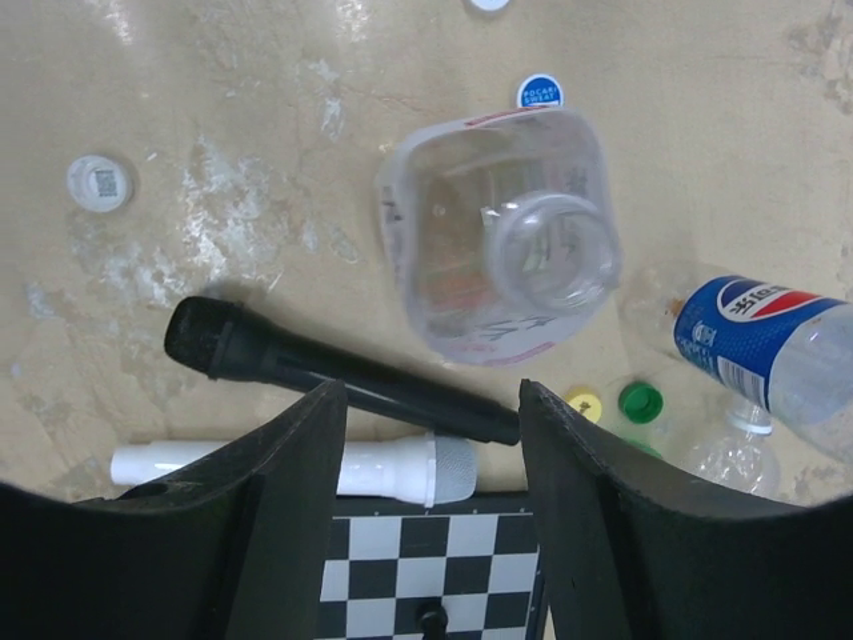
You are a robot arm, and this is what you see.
Work out how far the gripper fingertips are from the white cap at (99,183). Give it in cm.
Something like 26.8 cm.
how far is the hand from the bottle at (775,343) at the finger tips
Give it in cm.
18.3 cm away.
quick check: the black microphone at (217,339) left or right of the tool tip
Going by the photo, left.
What forward distance along the gripper's axis separates the fingertips from the black microphone? Give it in cm.
Around 10.0 cm forward.
